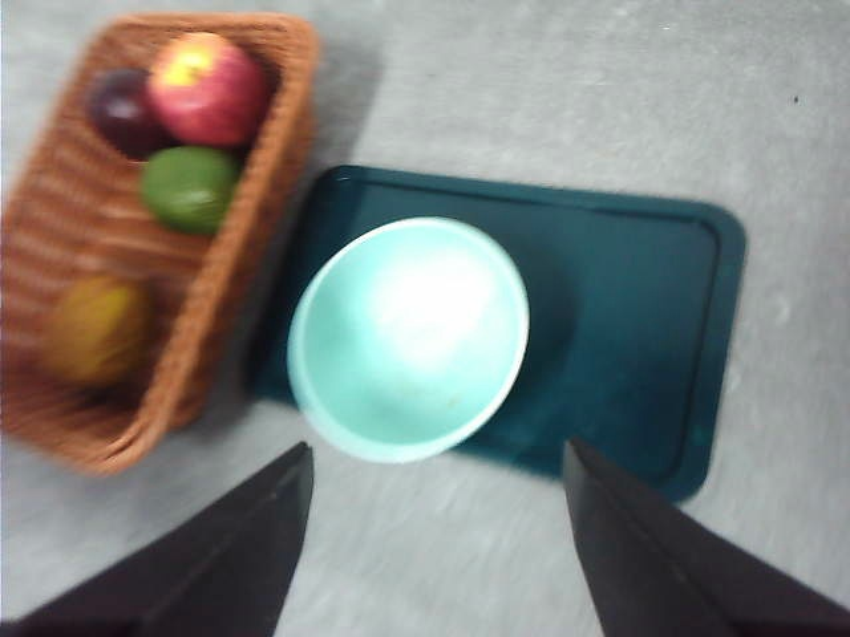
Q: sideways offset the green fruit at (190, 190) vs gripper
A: Just about 14.9 cm left.
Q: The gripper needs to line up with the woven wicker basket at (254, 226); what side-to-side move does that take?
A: About 11.1 cm left.
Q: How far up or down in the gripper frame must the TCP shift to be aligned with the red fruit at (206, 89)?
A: It's 6.9 cm up in the gripper's frame.
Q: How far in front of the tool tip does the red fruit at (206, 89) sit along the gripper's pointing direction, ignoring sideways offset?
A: Still 29.2 cm.
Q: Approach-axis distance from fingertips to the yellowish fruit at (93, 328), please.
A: Still 22.4 cm.
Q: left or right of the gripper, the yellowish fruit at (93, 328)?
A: Hmm, left.
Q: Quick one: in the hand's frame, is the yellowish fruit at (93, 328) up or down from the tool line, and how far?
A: Move the gripper 6.2 cm down.
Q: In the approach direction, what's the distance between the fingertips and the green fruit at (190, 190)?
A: 26.5 cm in the pointing direction.
